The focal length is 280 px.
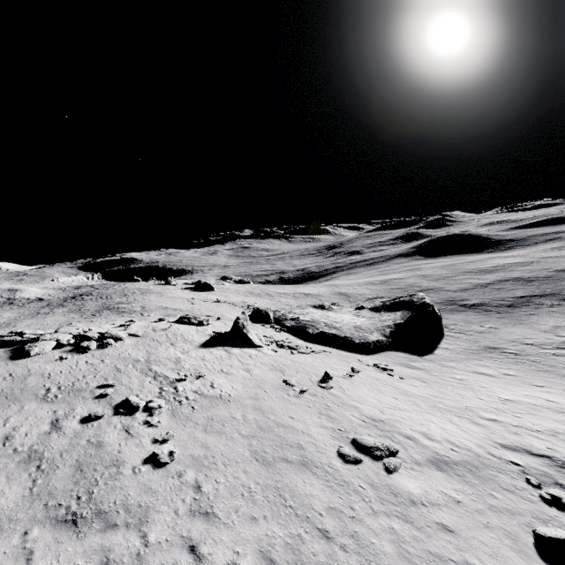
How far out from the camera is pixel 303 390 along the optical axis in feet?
59.5

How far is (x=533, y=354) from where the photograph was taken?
3088 centimetres

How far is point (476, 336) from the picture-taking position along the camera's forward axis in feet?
128

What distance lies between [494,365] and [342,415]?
21.7 meters

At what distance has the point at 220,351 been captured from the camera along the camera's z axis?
22.8 metres

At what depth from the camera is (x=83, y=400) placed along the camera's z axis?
14219 mm

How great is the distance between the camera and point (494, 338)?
37.5 meters

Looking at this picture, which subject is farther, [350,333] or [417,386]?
[350,333]

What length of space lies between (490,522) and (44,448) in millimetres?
16945

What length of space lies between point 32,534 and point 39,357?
1168cm

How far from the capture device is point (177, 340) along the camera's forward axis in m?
23.8

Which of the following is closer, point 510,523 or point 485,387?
point 510,523

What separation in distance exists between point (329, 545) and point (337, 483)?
2.54m

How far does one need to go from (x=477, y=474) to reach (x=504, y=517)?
2.17 metres

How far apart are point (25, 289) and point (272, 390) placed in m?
87.1

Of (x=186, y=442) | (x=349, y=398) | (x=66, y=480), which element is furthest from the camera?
(x=349, y=398)

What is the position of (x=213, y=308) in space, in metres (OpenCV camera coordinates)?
(-11.34, 4.26, 46.22)

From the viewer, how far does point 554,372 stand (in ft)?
83.8

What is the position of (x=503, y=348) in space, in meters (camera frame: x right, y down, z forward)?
(26.35, 7.84, 33.66)

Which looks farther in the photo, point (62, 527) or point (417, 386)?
point (417, 386)

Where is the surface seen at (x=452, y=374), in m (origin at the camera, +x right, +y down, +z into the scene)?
(15.28, 8.30, 25.41)

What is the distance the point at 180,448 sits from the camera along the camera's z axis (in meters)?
12.0

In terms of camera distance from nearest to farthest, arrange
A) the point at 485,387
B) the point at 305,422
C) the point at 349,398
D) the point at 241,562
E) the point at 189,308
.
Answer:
the point at 241,562 → the point at 305,422 → the point at 349,398 → the point at 485,387 → the point at 189,308
